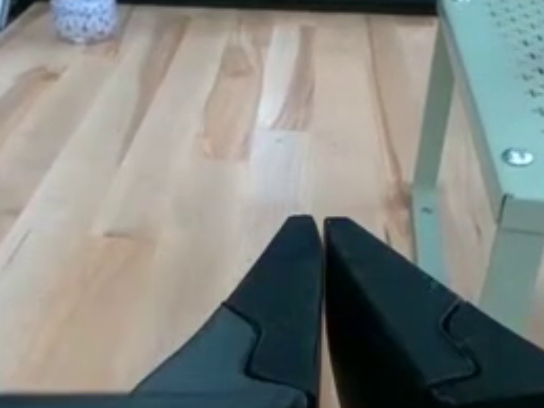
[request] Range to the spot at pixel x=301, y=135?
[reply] 20 in
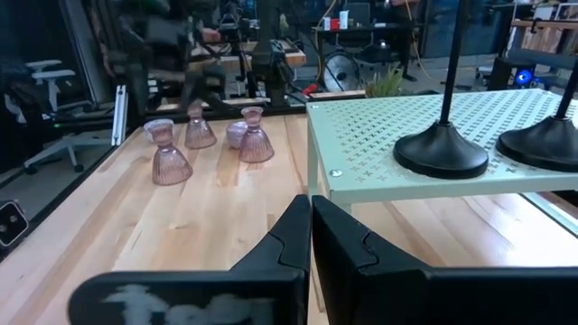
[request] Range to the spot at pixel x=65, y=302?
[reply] 11 in
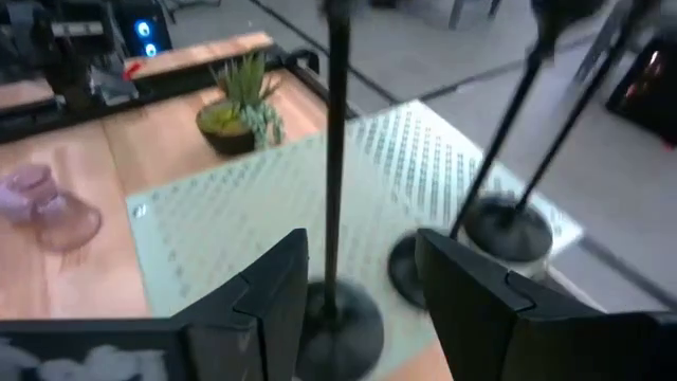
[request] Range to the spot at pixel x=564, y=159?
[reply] 73 in
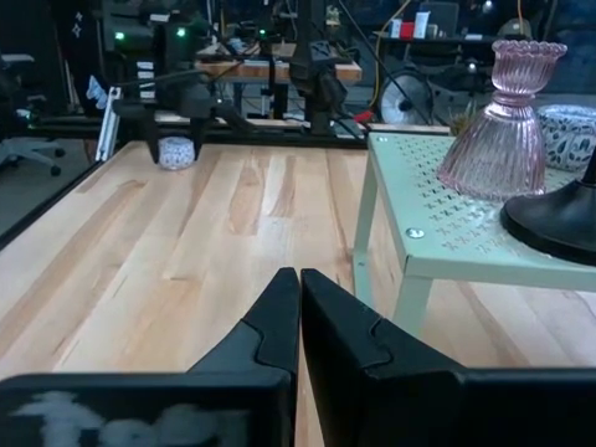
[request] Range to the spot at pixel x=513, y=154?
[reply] 10 in
